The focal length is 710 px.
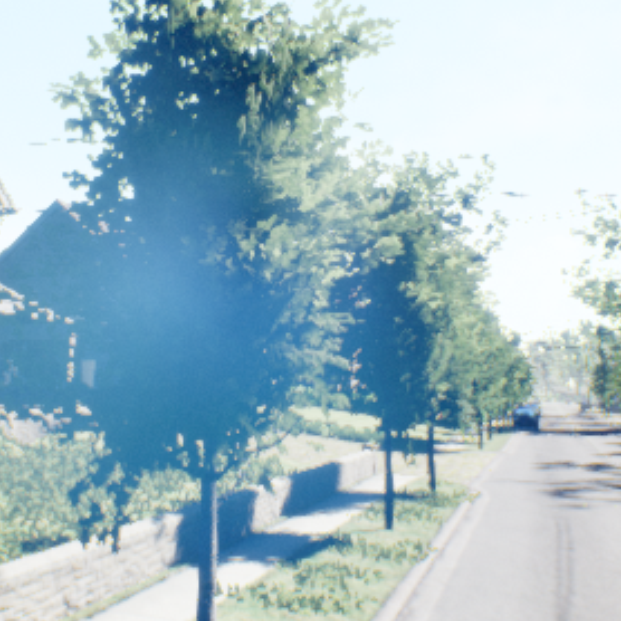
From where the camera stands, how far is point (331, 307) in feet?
47.8

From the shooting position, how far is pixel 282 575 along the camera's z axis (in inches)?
433

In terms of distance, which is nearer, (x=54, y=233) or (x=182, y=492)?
(x=54, y=233)

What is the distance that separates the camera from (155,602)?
943cm

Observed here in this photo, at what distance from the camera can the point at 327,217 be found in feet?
22.7

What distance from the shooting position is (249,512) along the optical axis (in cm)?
1419

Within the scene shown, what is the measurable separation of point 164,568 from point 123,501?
4944mm

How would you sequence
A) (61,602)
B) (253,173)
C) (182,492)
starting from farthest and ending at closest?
(182,492) > (61,602) > (253,173)

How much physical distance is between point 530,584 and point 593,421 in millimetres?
75389

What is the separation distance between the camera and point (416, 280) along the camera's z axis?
15.3 metres

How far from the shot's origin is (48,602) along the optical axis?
8363 mm

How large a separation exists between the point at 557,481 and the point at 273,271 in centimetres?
2124

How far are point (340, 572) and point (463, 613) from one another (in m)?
1.89

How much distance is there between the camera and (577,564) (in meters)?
13.0

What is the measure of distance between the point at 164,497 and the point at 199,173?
1394 cm

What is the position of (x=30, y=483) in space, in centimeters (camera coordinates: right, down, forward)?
(-644, 386, 1643)

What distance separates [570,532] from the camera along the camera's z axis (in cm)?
1584

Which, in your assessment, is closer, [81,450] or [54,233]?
[54,233]

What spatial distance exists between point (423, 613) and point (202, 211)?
6.52m

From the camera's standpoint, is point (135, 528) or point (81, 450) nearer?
point (135, 528)

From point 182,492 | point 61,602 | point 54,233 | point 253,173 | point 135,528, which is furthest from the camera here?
point 182,492

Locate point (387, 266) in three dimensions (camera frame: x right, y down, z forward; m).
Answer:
(1.51, -0.95, 14.59)

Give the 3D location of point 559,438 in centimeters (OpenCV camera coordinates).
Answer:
(1555, 778, 4798)
